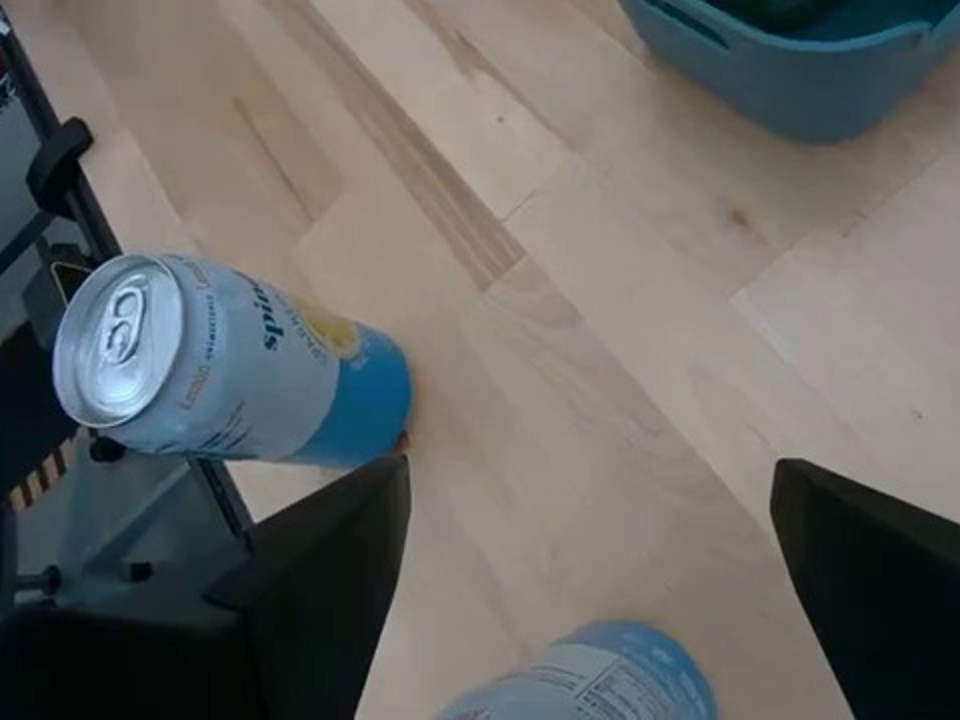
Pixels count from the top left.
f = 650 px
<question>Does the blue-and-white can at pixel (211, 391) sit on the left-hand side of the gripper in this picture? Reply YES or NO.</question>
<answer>YES</answer>
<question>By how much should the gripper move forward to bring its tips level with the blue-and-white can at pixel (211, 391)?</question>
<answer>roughly 8 cm</answer>
